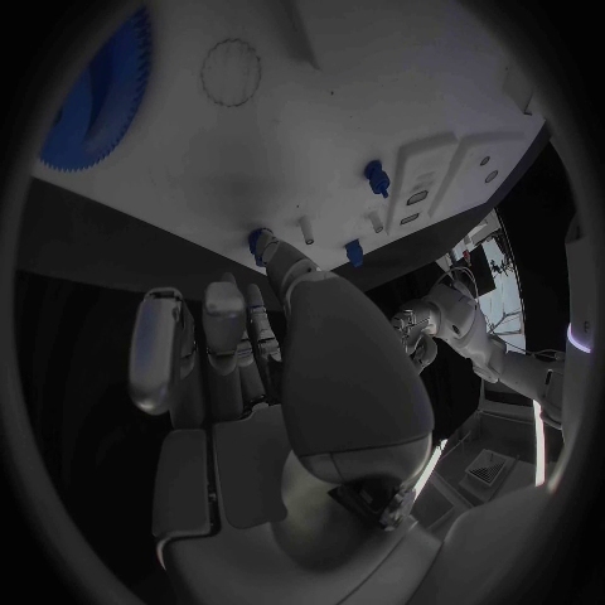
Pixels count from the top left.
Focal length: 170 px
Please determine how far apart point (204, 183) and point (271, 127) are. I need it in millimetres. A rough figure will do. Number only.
43
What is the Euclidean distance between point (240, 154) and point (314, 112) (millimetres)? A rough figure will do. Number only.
40
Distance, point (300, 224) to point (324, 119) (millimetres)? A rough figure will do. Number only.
75
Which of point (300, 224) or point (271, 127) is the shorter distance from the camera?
point (271, 127)
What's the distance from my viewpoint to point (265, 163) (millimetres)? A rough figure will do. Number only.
81
